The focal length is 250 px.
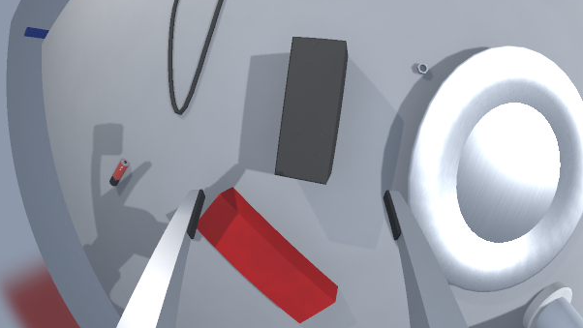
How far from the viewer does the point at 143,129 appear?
11.57 inches

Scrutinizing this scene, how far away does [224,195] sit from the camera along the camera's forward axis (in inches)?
9.72

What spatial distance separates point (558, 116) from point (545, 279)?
216mm

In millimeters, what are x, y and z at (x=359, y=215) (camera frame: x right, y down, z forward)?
(68, 51, 242)

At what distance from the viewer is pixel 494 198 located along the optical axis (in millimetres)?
199

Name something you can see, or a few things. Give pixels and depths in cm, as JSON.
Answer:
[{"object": "nut", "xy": [424, 66], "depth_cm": 20.1}, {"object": "block", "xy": [312, 108], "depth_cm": 18.9}, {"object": "plate", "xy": [501, 168], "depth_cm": 19.3}, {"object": "battery", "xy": [119, 172], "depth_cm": 30.3}]

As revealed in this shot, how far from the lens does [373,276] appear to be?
249 mm

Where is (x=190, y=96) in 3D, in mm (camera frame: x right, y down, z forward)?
(-115, -77, 263)

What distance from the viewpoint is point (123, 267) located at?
361 millimetres

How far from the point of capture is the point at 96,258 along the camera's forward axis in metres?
0.39

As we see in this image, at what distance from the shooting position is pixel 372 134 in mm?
227

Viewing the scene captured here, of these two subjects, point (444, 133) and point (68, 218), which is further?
point (68, 218)

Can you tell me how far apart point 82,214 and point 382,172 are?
53.2 cm

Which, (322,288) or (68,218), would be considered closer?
(322,288)

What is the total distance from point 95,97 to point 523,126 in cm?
58.1

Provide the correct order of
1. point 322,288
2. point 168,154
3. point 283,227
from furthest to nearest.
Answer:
point 168,154 > point 283,227 > point 322,288

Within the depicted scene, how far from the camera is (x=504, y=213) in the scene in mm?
198

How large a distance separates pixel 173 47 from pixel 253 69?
11.7 centimetres
